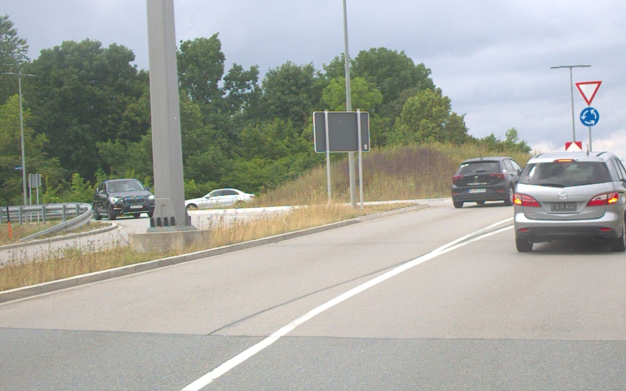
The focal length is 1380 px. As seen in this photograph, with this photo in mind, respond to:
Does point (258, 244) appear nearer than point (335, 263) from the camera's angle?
No

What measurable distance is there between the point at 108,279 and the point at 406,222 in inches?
603

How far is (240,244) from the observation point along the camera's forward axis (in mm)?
24317

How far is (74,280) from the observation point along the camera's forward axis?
59.2 ft

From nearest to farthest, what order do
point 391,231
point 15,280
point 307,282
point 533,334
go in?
point 533,334
point 15,280
point 307,282
point 391,231

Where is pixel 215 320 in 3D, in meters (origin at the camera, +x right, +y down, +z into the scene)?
(-1.00, 1.28, 14.12)

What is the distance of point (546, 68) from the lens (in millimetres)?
40827

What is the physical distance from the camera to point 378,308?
15058mm

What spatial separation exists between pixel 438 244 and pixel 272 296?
9.17m

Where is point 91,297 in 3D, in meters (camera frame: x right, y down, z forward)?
(-2.64, 1.21, 16.47)

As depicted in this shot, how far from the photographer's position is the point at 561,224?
21039 millimetres

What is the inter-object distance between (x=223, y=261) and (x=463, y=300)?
7.08 metres

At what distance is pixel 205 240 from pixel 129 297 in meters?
7.89

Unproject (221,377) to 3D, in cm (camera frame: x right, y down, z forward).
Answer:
(-69, 137, 1040)

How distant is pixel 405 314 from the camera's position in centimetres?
1439

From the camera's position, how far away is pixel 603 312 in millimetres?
14559

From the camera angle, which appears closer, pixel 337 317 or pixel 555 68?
pixel 337 317

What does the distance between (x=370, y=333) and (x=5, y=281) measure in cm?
558

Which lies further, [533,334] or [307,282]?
[307,282]

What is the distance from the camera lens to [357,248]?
80.4 ft

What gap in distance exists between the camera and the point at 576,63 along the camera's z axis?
40.5 meters

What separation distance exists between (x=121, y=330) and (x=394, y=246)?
12.0 metres

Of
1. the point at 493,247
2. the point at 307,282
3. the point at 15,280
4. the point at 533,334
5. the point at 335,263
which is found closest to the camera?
the point at 533,334
